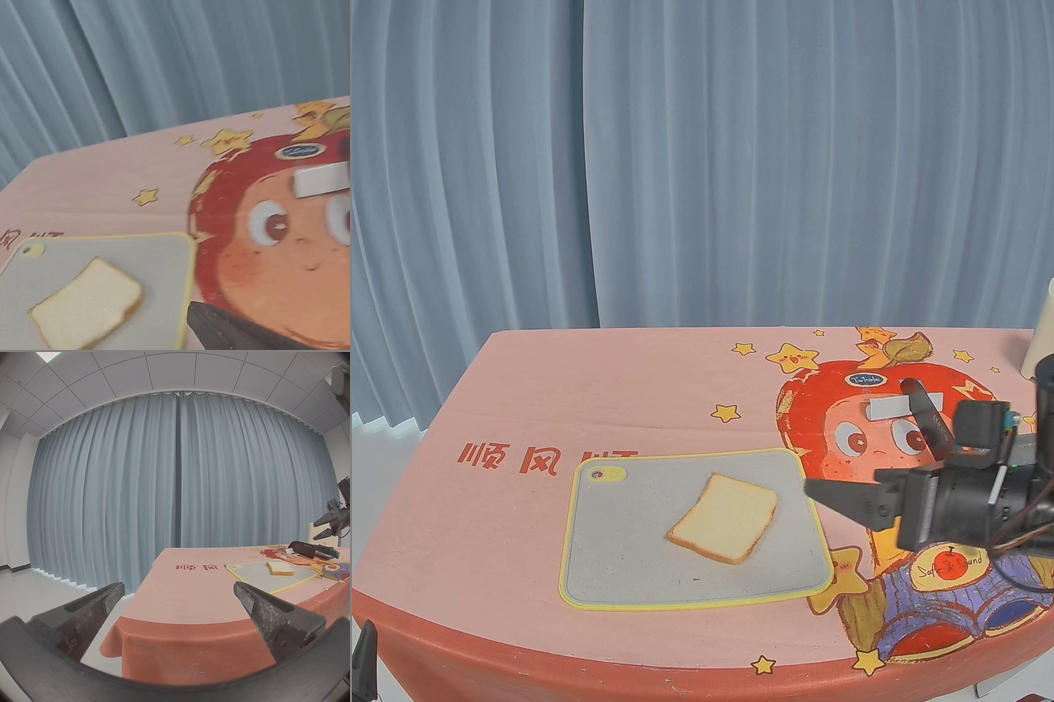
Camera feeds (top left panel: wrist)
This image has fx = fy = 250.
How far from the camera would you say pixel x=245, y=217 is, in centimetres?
About 27.3 cm
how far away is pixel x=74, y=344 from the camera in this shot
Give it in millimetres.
About 169 mm
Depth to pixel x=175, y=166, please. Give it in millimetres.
About 394 mm
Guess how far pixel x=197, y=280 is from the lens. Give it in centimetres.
About 22.1 cm
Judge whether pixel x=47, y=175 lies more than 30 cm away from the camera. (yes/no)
Yes
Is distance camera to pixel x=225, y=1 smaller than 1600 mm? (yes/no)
Yes
